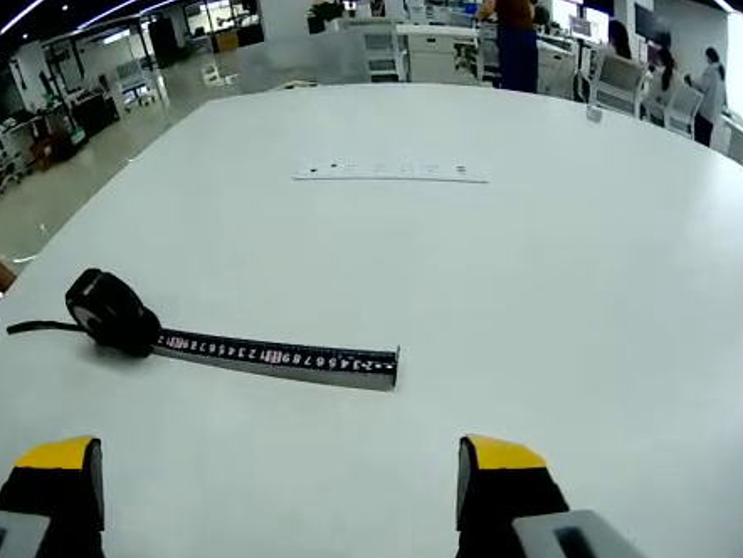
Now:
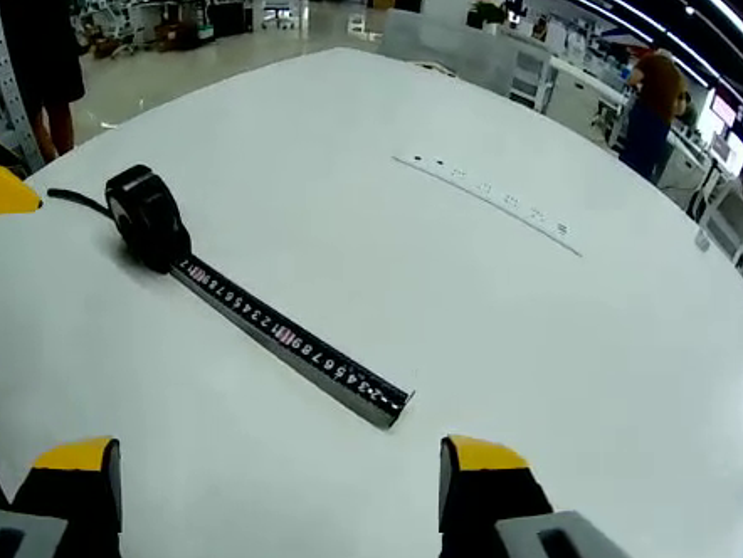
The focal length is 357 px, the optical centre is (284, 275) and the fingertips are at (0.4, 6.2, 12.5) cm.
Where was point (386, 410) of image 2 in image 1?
[385, 373]
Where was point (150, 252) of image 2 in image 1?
[127, 343]
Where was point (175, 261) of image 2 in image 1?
[153, 341]
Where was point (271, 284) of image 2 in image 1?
[242, 324]
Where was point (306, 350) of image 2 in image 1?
[296, 359]
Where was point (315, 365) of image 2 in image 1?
[309, 367]
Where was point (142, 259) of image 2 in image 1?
[122, 351]
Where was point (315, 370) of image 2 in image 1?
[310, 371]
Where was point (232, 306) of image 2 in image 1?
[218, 354]
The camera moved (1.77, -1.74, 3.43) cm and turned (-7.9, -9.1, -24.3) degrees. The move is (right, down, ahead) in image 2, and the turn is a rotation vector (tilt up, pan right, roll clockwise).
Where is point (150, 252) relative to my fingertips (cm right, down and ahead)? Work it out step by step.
Same point in image 1: (127, 343)
Lens distortion: too large to triangulate
Depth ≈ 30.5 cm
Right of the camera ≈ -12.0 cm
Down from the camera ≈ -2.1 cm
Offset = (right, down, depth) − fingertips = (-12.0, -2.1, 30.5) − (0.4, 6.2, 12.5) = (-12.4, -8.3, 18.0) cm
Between the fingers? no
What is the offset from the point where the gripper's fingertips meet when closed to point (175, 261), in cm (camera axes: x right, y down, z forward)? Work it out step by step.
Same point in image 1: (153, 341)
Lens distortion: too large to triangulate
Depth ≈ 31.7 cm
Right of the camera ≈ -10.0 cm
Down from the camera ≈ -1.3 cm
Offset = (right, down, depth) − fingertips = (-10.0, -1.3, 31.7) − (0.4, 6.2, 12.5) = (-10.4, -7.5, 19.2) cm
Between the fingers? no
